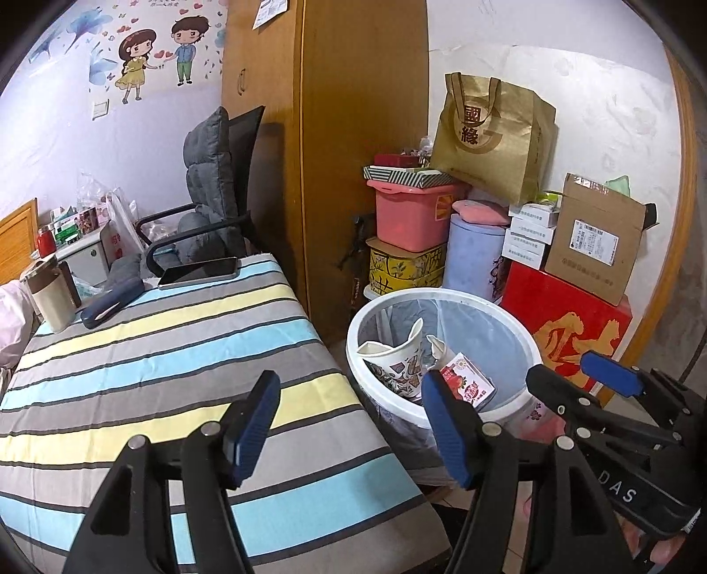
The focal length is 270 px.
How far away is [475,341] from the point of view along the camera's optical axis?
385mm

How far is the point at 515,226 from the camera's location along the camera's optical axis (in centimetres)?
58.1

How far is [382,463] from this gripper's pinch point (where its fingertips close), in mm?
106

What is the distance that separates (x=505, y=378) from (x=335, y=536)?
29.0cm

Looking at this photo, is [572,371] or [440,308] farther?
[572,371]

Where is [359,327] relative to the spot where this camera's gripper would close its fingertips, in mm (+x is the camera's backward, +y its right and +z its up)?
(-192, 11, 6)

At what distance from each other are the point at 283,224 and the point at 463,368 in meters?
0.66

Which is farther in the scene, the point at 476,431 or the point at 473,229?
the point at 473,229

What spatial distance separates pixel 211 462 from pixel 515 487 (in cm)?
8.0

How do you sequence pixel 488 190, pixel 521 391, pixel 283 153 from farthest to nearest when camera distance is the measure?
pixel 283 153
pixel 488 190
pixel 521 391

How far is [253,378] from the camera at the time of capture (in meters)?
0.26

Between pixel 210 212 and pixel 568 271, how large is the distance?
0.95m

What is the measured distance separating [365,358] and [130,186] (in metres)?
1.36

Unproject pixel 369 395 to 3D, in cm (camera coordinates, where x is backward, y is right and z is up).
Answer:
(-25.0, 1.9, -8.8)

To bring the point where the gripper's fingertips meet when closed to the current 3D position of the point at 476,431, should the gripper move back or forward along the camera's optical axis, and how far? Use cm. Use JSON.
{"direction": "back", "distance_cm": 5.9}

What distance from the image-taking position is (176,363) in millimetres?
266

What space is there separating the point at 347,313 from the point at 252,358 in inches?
28.96

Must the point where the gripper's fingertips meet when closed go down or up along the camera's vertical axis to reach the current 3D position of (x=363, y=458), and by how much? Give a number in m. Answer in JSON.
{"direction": "down", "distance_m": 0.086}

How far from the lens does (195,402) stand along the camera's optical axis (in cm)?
22.3

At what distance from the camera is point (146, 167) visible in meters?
0.90

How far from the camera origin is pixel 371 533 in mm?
133

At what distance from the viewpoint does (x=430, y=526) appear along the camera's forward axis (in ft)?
0.44

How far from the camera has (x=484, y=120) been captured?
0.45 metres

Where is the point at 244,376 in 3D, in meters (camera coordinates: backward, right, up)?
(-0.258, -0.108, -0.076)

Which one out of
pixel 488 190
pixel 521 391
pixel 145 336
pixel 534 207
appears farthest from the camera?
pixel 488 190

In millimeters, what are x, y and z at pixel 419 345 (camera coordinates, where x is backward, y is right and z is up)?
(-264, 69, -43)

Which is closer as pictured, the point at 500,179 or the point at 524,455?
the point at 524,455
